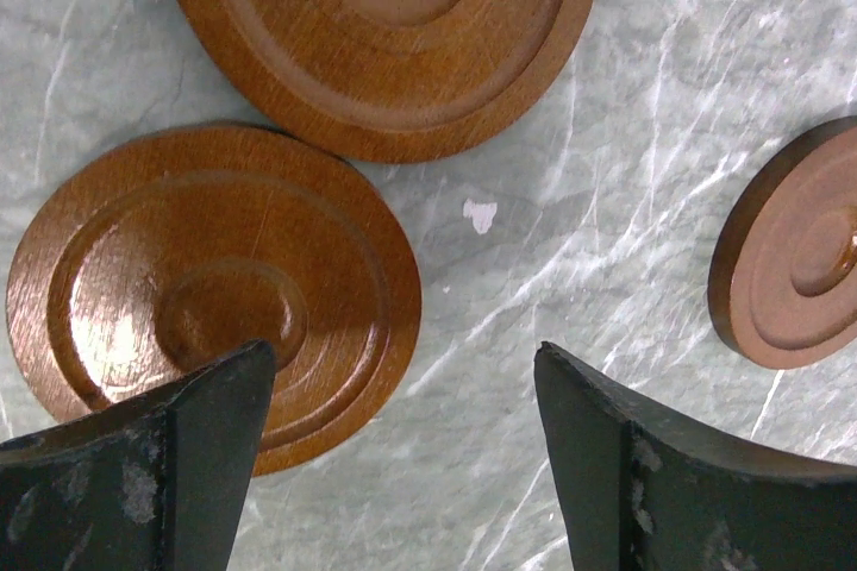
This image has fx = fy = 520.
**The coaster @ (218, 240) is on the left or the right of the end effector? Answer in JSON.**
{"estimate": "left"}

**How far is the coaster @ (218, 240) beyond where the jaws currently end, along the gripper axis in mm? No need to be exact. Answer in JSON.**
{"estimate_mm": 16}

